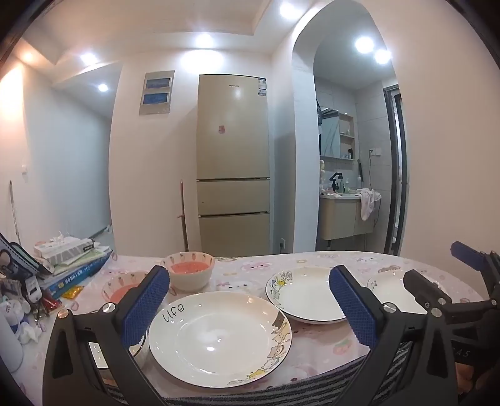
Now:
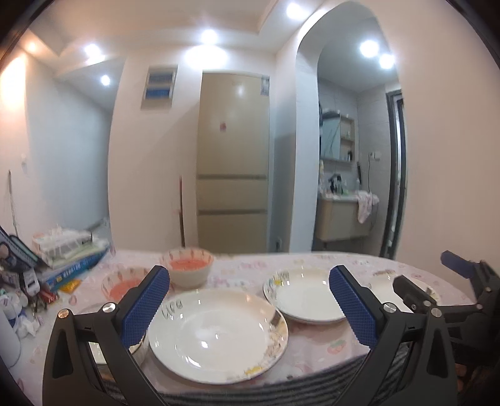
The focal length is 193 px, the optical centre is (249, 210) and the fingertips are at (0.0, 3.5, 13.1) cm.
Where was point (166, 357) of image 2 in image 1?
[167, 362]
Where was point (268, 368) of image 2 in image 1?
[271, 370]
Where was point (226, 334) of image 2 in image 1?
[228, 337]
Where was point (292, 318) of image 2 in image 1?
[296, 319]
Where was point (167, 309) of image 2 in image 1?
[168, 313]
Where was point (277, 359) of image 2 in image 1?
[281, 361]
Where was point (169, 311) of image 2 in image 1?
[170, 314]
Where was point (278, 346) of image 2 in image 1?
[282, 348]
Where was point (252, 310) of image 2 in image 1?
[255, 312]
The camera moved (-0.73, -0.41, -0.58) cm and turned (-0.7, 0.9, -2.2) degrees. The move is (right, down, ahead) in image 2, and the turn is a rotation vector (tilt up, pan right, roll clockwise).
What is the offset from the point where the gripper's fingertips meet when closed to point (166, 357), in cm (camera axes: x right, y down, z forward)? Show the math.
Match in image 1: (167, 362)
Lens distortion: too large to triangulate
Depth by eye ≈ 18.4 cm
Right of the camera ≈ -11.3 cm
Down from the camera ≈ 19.9 cm
From the fingertips = (right, down, depth) - fingertips = (-11.3, 19.9, 18.4) - (0.0, 3.5, 13.1) = (-11.3, 16.4, 5.3) cm
Between the fingers? no
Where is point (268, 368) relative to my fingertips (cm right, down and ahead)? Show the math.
Match in image 1: (271, 370)
Lens distortion: too large to triangulate
Depth by eye ≈ 17.5 cm
Right of the camera ≈ 2.3 cm
Down from the camera ≈ 19.2 cm
From the fingertips = (right, down, depth) - fingertips = (2.3, 19.2, 17.5) - (0.0, 3.5, 13.1) = (2.3, 15.7, 4.4) cm
Between the fingers? no
